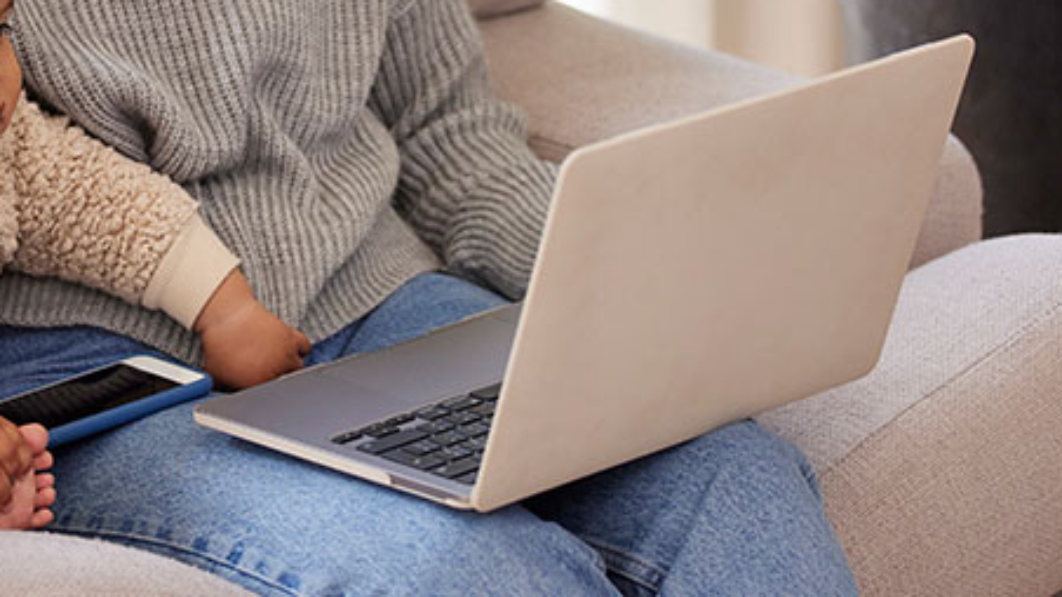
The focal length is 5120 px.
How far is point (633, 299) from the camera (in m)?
2.368
